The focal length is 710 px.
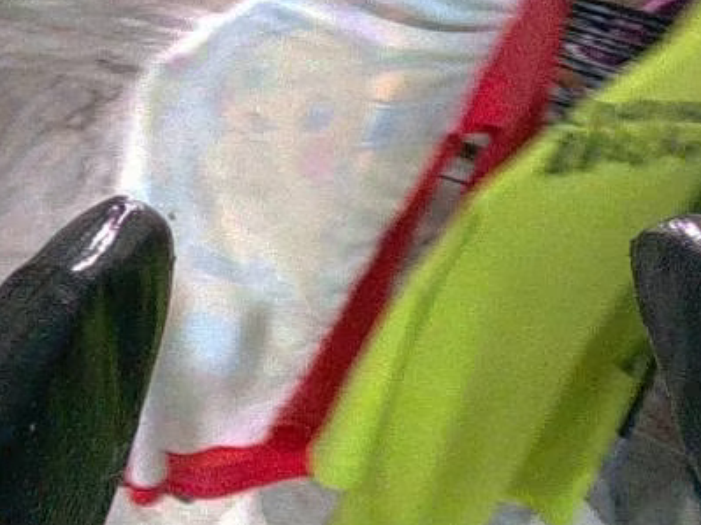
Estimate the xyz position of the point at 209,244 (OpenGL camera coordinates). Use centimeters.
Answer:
(-8.2, 1.1, -41.4)

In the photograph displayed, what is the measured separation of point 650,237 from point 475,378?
1.164 ft

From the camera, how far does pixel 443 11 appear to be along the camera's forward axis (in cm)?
45.2

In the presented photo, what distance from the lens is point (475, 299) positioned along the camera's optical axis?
15.84 inches

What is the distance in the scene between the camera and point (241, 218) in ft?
1.386

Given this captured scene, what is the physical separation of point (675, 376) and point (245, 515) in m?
0.876

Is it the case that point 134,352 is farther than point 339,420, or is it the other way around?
point 339,420

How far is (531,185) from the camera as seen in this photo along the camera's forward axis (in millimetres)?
377

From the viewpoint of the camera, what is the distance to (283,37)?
1.241ft

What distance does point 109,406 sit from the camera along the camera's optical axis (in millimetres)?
80

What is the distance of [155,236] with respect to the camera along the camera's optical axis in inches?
3.59

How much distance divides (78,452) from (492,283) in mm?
342

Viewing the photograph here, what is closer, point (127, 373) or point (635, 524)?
point (127, 373)

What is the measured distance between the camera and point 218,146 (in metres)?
0.382

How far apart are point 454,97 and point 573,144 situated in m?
0.153

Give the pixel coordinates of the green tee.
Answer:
[559, 253]

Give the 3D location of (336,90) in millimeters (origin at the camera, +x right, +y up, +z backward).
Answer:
(-9, 105, -425)

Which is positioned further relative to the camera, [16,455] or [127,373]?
[127,373]
